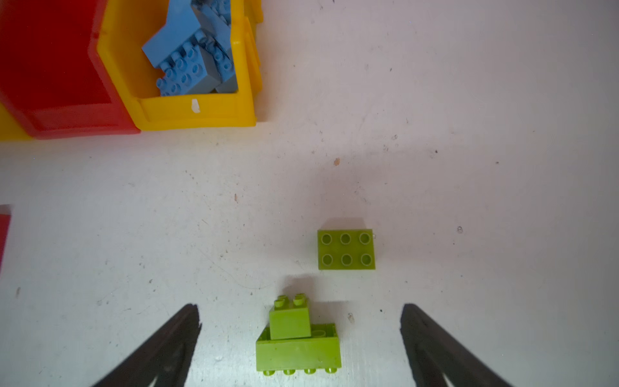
The blue lego brick near <192, 77> to the right of fingertips?
Options: Yes | No
No

If the robot picked up the red container near <59, 94>, which horizontal direction would it need to carry it to reach the blue lego brick near <192, 77>?
Options: left | right
right

Does moving the gripper forward 40 centimetres result in the fingertips passing the yellow container near <134, 19>?
Options: Yes | No
Yes

To land on the yellow container near <134, 19>, should the red container near <59, 94> move up or down on screen?
Options: up | down
up

Tell me if the yellow container near <134, 19> is on the left or right side of the fingertips as seen in the image.
Options: right | left
left

